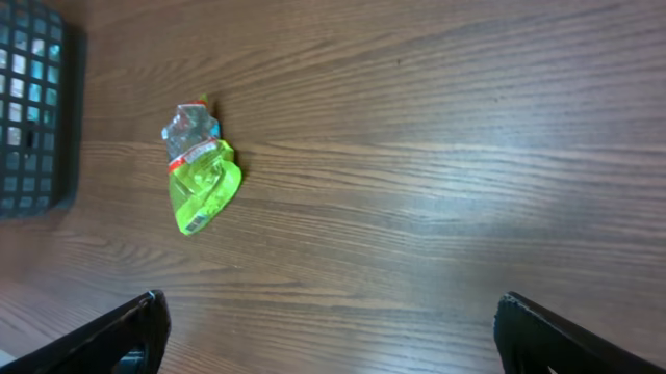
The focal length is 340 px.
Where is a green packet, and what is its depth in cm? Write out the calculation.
Pixel: (204, 171)
Edges: (192, 148), (214, 215)
Span in the image = sqrt((214 - 192)**2 + (215 - 148)**2) = 71 px
Actual span ~ 9.1 cm
Distance = focal length * actual span / span in the image = 340 * 9.1 / 71 = 43.6 cm
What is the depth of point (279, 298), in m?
0.41
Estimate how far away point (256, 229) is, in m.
0.43
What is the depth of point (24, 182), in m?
0.51
